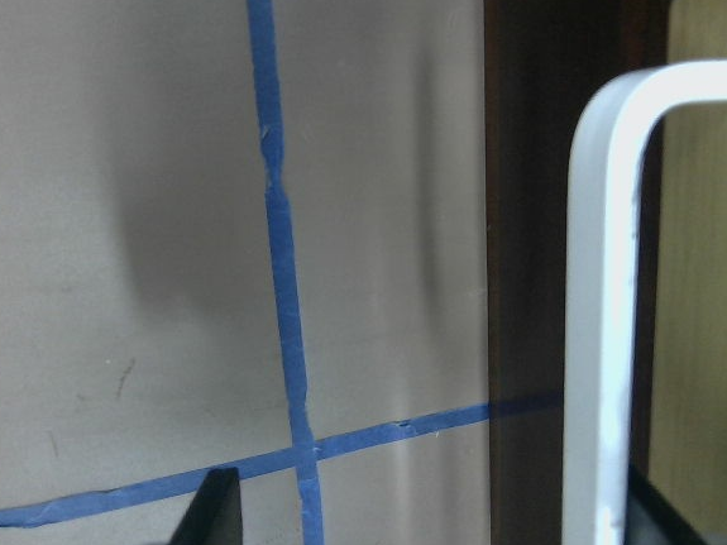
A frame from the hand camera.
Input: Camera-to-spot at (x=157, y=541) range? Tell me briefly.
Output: About 25.8 centimetres from the camera.
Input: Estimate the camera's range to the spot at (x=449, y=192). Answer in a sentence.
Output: I'd estimate 27.1 centimetres.
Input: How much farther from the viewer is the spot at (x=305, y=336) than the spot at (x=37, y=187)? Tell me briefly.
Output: Just about 4.7 centimetres.
